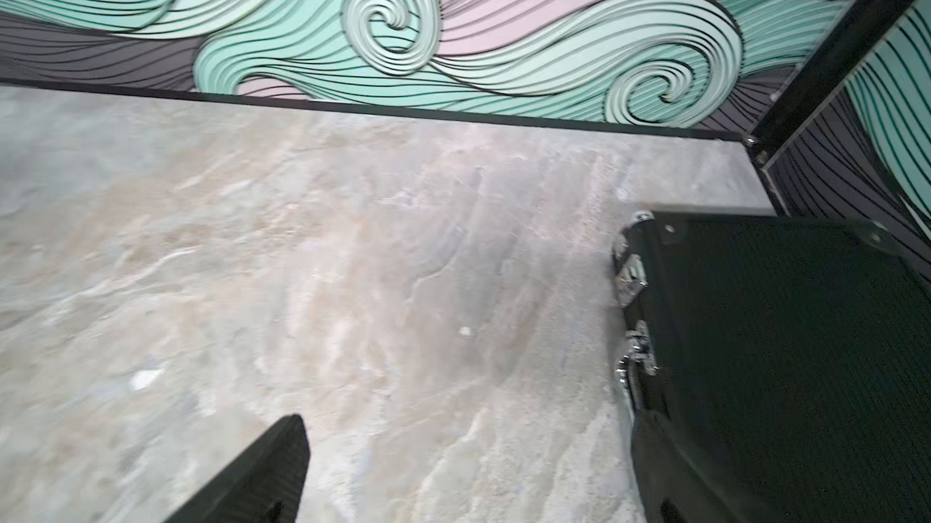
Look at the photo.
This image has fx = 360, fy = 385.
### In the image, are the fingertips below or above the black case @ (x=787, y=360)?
below

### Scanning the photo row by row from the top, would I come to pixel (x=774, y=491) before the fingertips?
no

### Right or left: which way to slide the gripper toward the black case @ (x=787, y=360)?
right

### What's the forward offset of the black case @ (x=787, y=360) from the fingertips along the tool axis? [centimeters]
11.4

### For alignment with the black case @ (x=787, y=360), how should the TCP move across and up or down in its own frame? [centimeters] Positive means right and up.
[21.2, -8.8]

